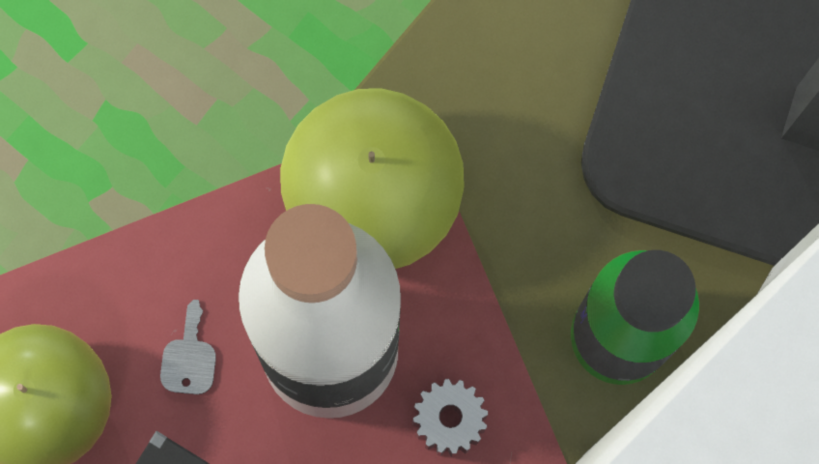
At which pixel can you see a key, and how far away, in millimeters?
(188, 359), 865 millimeters

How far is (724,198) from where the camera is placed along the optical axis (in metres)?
0.876

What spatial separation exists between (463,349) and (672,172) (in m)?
0.122

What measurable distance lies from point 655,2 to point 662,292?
18.8 cm

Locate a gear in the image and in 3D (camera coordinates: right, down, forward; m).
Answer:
(461,406), at (0.022, 0.075, 0.847)

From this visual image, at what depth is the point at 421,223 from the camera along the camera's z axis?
820 mm

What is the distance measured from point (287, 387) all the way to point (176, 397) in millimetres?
95

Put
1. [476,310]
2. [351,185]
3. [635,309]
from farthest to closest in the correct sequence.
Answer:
1. [476,310]
2. [351,185]
3. [635,309]

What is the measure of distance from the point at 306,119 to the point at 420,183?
59mm

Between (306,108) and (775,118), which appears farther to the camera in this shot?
(306,108)

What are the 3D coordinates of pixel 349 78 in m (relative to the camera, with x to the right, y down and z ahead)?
(-0.047, -0.120, 1.547)

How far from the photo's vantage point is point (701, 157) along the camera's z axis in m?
0.880

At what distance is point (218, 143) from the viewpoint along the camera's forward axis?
60.43 inches

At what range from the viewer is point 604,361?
2.701 feet

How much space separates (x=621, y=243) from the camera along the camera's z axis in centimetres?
88.2

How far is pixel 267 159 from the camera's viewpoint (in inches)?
60.34

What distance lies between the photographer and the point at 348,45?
61.10 inches

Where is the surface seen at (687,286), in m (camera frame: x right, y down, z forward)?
(0.106, 0.021, 0.756)

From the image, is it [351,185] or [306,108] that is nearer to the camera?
[351,185]
